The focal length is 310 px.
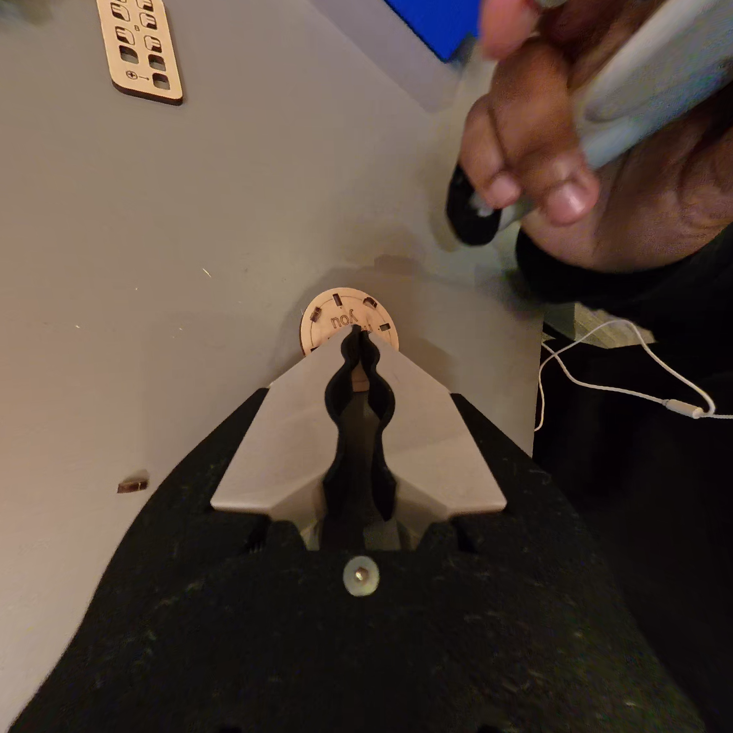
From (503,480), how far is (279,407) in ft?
0.203

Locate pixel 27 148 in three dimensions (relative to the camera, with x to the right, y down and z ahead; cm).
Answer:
(-11.9, -7.6, 10.8)

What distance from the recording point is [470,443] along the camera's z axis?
0.079 meters

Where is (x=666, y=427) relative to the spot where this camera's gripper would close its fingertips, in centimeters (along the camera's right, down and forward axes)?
(16.6, 4.8, 1.7)

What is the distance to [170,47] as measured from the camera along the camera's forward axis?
137 millimetres

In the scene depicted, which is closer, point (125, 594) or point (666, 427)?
point (125, 594)

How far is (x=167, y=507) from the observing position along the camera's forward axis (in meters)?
0.064

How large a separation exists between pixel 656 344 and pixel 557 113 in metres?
0.209

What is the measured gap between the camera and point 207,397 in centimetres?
11.8

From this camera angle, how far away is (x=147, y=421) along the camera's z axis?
0.354 ft

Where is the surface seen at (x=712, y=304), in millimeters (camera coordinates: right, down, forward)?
(206, -37, 183)

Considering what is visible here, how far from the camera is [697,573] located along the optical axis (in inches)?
5.38

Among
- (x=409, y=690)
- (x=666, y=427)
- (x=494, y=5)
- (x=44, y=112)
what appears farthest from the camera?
(x=666, y=427)

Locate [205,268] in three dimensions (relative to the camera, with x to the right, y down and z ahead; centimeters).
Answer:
(-6.7, -4.1, 12.8)

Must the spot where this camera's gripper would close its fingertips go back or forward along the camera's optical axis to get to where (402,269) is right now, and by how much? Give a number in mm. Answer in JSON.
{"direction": "forward", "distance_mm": 29}

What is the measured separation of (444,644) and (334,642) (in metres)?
0.016

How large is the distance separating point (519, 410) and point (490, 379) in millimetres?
31

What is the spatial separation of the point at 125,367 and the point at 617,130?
0.168m

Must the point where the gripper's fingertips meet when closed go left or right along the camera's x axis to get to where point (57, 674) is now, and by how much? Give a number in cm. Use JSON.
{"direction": "left", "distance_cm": 4.3}

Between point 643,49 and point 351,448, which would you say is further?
point 351,448

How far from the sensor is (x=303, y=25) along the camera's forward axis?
184mm

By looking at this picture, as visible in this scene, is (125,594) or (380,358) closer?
(125,594)

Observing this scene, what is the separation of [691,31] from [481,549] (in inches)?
3.54

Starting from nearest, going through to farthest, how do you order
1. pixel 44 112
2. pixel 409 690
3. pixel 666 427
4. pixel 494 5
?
pixel 409 690 → pixel 494 5 → pixel 44 112 → pixel 666 427

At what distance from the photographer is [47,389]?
0.319 ft

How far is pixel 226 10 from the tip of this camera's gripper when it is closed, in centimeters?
18.5

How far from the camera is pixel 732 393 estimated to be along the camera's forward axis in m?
0.161
